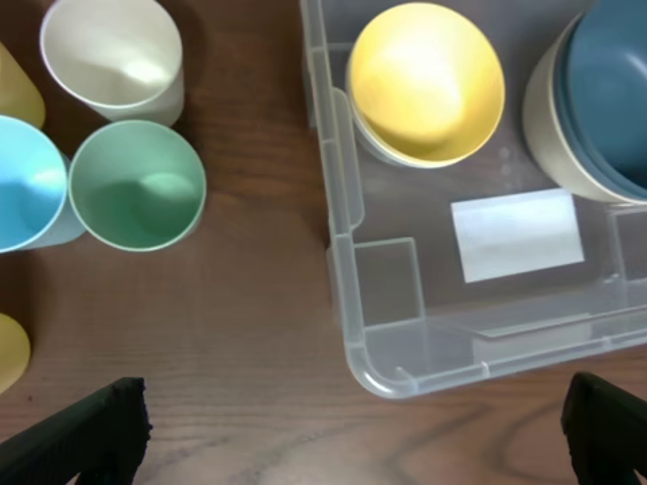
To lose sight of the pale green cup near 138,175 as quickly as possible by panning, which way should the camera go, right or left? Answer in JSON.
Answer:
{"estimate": "right"}
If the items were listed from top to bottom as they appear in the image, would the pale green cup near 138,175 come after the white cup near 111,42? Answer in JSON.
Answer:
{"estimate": "yes"}
